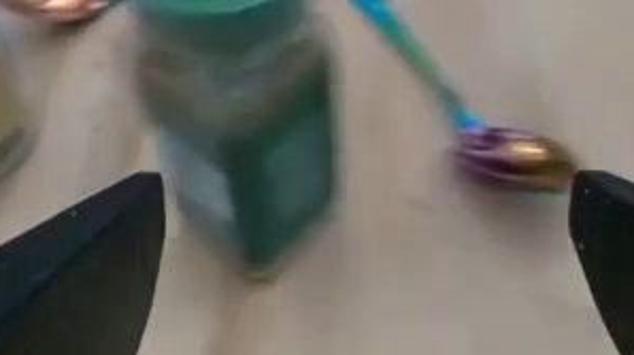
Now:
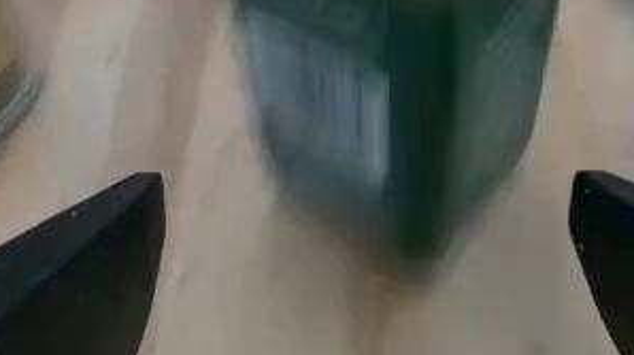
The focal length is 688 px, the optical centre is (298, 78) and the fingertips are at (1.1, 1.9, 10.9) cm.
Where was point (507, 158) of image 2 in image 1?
[311, 209]
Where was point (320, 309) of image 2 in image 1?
[203, 292]
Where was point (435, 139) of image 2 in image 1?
[255, 201]
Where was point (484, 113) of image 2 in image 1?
[288, 186]
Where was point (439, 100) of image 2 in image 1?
[254, 183]
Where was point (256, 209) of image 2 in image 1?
[174, 229]
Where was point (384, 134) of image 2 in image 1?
[228, 199]
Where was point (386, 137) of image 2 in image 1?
[229, 200]
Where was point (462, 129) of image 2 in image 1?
[269, 196]
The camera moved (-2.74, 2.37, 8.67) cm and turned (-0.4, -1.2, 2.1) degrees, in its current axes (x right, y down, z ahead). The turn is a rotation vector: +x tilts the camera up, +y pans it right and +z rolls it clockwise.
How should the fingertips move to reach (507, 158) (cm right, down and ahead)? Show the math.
Same point in image 1: (311, 209)
Lens distortion: small
With the camera's turn undone = (311, 209) rotated by (0.4, 1.2, -2.1) degrees = (330, 203)
Disparity in x = 330 - 507 = -177 px
Pixels from centre = 330 - 298 = 32 px
Depth = (focal length * move right - pixels from centre * move ahead) / disparity = (688 * (-2.74) - 32 * 8.67) / (-177) = (-1885.12 - 277.44) / (-177) = -2162.56 / (-177) = 12.2 cm
Right of the camera = (x - centre x) * depth / focal length = (507 - 298) * 12.2 / 688 = 3.7 cm
Down from the camera = (y - centre y) * depth / focal length = (158 - 78) * 12.2 / 688 = 1.4 cm
From the fingertips = (right, down, depth) - fingertips = (3.7, 1.4, 12.2) - (1.1, 1.9, 10.9) = (2.6, -0.5, 1.3) cm
If I closed now, would that point be between the fingertips? maybe
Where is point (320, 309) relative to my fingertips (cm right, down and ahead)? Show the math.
Same point in image 1: (203, 292)
Lens distortion: small
With the camera's turn undone = (203, 292) rotated by (0.4, 1.2, -2.1) degrees = (226, 289)
Disparity in x = 226 - 320 = -94 px
Pixels from centre = 226 - 298 = -72 px
Depth = (focal length * move right - pixels from centre * move ahead) / disparity = (688 * (-2.74) - (-72) * 8.67) / (-94) = (-1885.12 - (-624.24)) / (-94) = -1260.88 / (-94) = 13.4 cm
Right of the camera = (x - centre x) * depth / focal length = (320 - 298) * 13.4 / 688 = 0.4 cm
Down from the camera = (y - centre y) * depth / focal length = (309 - 78) * 13.4 / 688 = 4.5 cm
From the fingertips = (right, down, depth) - fingertips = (0.4, 4.5, 13.4) - (1.1, 1.9, 10.9) = (-0.7, 2.6, 2.5) cm
If I closed now, would that point be between the fingertips? no
